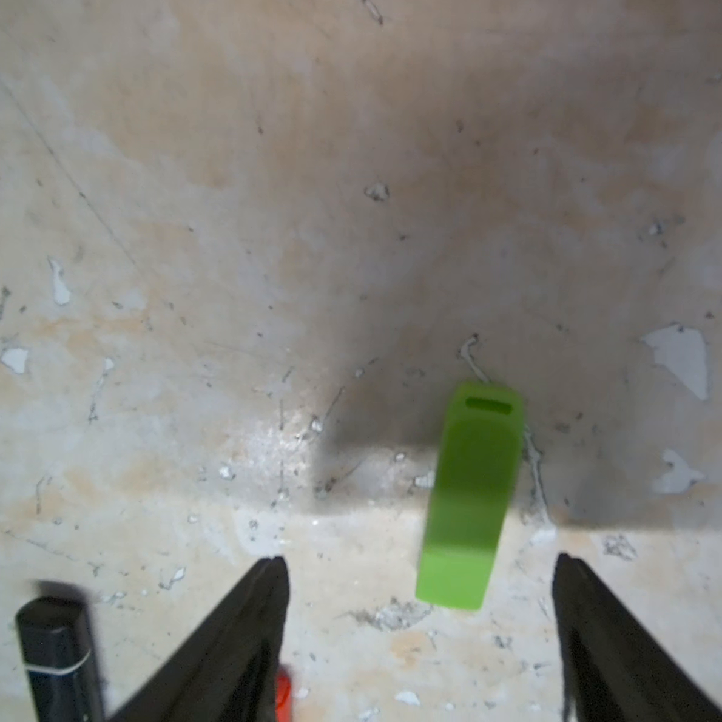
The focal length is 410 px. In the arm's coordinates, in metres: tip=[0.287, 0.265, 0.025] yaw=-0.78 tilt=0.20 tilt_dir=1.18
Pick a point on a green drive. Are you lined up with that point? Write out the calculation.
Green drive: pixel (471, 491)
Spot straight below the gripper: (407, 534)
Gap right in the picture ~ 0.015 m
Gap up in the picture ~ 0.020 m
Picture right, in the arm's axes = (cos(yaw), sin(yaw)) = (cos(-0.78), sin(-0.78)) = (0.711, -0.703)
Picture up, in the arm's axes = (-sin(yaw), cos(yaw)) = (0.703, 0.711)
Move = gap right * picture right + gap up * picture up = 0.015 * (0.711, -0.703) + 0.020 * (0.703, 0.711) = (0.025, 0.004) m
Goal = tip + move = (0.287, 0.265) + (0.025, 0.004) = (0.312, 0.269) m
Length of the move = sqrt(0.025**2 + 0.004**2) = 0.025 m
Lined up (within 0.02 m)? 0.025 >= 0.02, so no
